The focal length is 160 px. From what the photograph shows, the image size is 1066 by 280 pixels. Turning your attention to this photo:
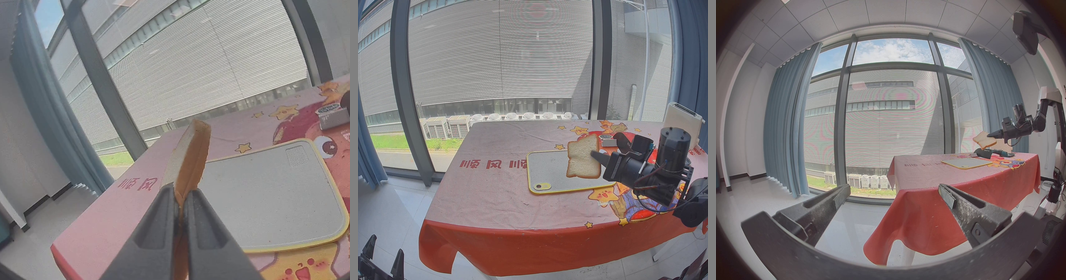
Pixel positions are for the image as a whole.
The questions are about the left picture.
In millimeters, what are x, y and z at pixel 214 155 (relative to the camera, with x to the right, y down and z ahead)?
(80, 33, 330)

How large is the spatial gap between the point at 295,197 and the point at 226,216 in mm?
86

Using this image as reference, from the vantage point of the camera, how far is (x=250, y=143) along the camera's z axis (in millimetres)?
299

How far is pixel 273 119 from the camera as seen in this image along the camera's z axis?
0.322m

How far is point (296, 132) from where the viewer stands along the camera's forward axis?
0.820ft

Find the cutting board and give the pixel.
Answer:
(273, 194)

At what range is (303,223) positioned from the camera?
136 mm

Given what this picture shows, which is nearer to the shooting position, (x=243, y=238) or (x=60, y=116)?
(x=243, y=238)

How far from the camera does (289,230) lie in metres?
0.140

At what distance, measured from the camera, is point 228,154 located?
309mm

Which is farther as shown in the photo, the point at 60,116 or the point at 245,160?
the point at 60,116

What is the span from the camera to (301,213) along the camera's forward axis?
14.5 centimetres

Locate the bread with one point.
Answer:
(192, 158)

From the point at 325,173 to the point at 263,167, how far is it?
8.9 centimetres

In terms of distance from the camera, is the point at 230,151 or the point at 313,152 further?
the point at 230,151

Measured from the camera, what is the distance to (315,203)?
14.3 centimetres

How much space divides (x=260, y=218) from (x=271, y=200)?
0.091 ft

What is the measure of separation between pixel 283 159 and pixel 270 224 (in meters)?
0.106

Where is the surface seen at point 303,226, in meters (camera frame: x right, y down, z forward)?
(0.125, 0.094, 0.133)
